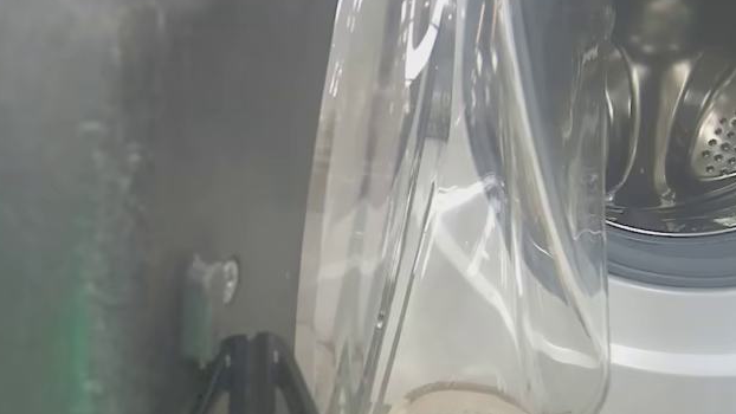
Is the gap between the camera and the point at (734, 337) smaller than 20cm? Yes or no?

No.

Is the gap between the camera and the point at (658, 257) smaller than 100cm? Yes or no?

Yes.

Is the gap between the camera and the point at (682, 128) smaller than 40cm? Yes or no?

No.

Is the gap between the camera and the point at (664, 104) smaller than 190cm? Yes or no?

Yes.

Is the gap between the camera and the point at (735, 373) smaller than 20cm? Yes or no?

No.

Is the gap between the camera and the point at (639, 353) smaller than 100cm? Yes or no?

Yes.

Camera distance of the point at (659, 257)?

54cm.

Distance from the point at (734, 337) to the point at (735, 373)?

3cm.

